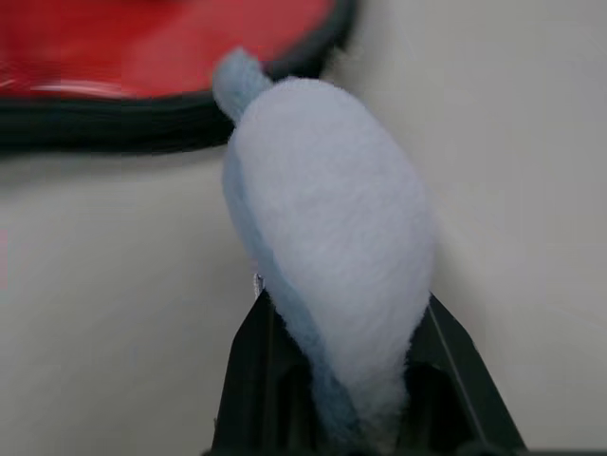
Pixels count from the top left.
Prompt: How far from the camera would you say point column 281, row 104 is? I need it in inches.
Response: The camera is 3 inches from point column 281, row 104.

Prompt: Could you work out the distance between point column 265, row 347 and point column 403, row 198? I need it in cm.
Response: My estimate is 3 centimeters.

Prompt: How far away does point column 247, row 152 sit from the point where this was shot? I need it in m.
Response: It's about 0.07 meters away.

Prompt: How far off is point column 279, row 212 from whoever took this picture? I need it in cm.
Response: About 6 centimeters from the camera.

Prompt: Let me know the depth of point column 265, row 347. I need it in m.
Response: I'd estimate 0.06 meters.

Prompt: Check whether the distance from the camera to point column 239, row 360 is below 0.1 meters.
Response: yep

